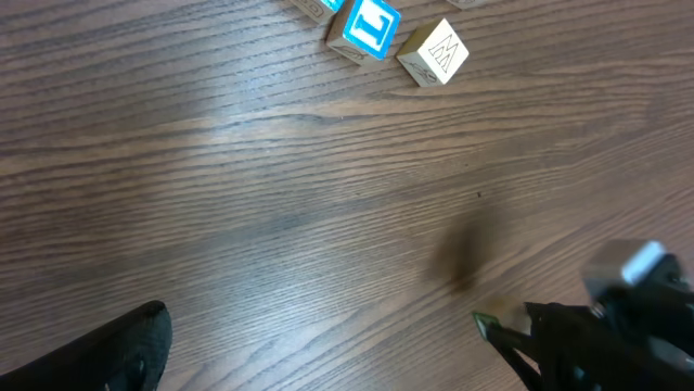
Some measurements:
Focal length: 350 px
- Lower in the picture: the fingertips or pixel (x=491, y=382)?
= pixel (x=491, y=382)
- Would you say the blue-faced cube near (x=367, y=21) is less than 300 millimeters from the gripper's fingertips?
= yes
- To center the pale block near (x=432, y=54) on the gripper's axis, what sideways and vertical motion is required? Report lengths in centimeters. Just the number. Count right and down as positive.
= 5.4, -5.4
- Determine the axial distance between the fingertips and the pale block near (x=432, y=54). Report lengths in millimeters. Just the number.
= 171
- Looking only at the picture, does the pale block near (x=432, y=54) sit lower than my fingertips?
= no
